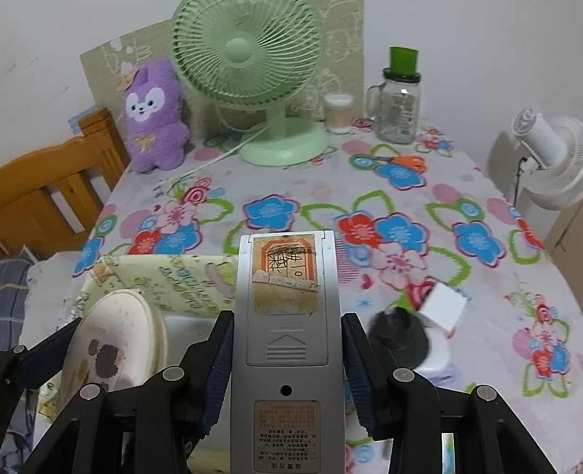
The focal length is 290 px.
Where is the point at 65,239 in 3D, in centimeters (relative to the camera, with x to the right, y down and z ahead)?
(-70.7, 0.0, 69.0)

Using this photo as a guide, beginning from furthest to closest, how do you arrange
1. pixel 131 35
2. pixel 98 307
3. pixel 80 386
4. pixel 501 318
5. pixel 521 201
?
pixel 521 201 > pixel 131 35 > pixel 501 318 > pixel 98 307 > pixel 80 386

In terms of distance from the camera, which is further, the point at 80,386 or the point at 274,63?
the point at 274,63

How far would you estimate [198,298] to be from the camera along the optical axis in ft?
0.792

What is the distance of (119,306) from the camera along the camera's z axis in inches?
4.23

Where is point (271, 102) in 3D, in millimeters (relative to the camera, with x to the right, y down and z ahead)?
(-29, -200, 393)

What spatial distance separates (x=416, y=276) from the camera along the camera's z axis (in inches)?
11.72

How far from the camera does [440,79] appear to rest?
0.542 m

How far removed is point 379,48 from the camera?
0.493m

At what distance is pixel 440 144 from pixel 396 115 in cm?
12.0

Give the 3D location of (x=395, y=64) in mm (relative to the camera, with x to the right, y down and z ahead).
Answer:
(180, -302, 410)

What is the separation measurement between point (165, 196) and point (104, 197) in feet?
1.136

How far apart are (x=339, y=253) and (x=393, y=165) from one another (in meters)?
0.221

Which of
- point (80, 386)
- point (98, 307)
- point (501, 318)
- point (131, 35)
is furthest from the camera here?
point (131, 35)

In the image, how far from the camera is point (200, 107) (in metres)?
0.546

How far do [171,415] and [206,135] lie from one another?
622mm

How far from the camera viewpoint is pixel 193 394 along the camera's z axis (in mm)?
69

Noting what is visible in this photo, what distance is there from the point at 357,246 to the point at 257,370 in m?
0.257

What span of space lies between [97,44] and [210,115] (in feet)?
1.045

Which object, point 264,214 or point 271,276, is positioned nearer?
point 271,276

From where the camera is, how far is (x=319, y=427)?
86 mm

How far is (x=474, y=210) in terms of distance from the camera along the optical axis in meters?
0.366

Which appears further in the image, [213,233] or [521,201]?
[521,201]
